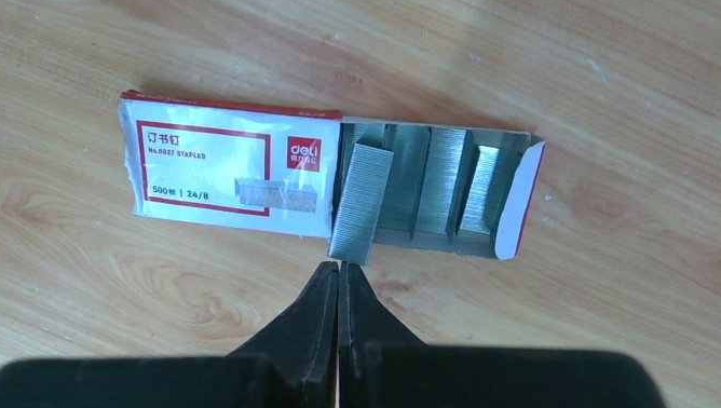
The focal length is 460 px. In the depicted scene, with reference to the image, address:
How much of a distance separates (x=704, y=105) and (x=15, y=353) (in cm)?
27.7

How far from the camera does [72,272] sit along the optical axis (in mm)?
177

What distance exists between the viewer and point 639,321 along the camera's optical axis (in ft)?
0.534

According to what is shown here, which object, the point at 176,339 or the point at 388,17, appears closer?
the point at 388,17

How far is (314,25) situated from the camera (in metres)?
0.135

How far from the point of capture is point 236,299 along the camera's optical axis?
175mm

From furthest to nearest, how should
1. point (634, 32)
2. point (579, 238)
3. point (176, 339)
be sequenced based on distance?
point (176, 339) > point (579, 238) > point (634, 32)

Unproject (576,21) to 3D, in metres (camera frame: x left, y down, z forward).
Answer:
(-0.058, -0.049, 0.129)

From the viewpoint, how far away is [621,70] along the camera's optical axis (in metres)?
0.133

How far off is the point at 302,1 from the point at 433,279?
9.9 cm

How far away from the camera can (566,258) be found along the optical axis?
6.16 inches

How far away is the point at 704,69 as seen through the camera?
13.1 cm

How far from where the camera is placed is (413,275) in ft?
0.538

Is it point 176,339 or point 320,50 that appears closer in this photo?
point 320,50

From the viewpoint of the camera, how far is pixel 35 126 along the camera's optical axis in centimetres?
15.5

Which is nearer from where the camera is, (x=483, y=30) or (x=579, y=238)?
(x=483, y=30)

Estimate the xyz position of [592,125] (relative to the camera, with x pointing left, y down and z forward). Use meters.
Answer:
(-0.068, -0.023, 0.139)

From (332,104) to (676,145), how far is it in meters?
0.102

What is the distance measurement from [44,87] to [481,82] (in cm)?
14.1

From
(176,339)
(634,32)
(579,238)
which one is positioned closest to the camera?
(634,32)

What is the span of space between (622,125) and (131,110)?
0.145m

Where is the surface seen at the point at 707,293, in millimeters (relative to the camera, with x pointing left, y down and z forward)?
(-114, 30, 157)
